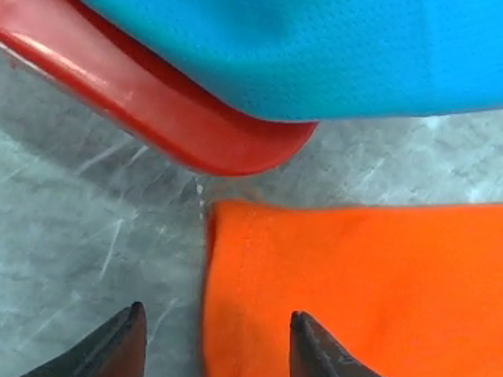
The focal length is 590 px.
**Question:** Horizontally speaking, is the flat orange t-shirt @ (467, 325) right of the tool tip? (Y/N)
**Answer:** Y

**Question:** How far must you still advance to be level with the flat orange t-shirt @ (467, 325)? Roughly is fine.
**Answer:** Along the gripper's pointing direction, the flat orange t-shirt @ (467, 325) lies ahead of the fingertips by 2 inches.

